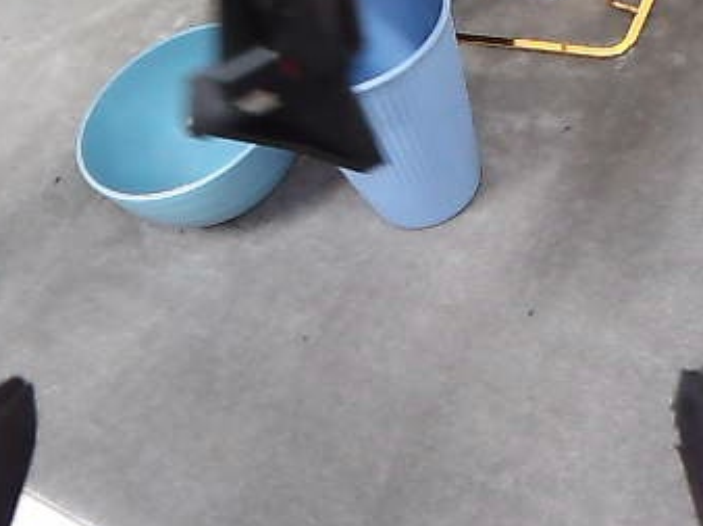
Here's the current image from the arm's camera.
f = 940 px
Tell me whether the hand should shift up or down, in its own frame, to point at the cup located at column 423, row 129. Down
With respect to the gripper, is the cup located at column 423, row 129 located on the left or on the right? Right
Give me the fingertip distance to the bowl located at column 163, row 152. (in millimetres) 406 mm
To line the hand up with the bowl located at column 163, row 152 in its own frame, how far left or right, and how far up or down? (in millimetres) 105 mm to the left, 99 mm down
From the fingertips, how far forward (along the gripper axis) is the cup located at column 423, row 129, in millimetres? 264 mm
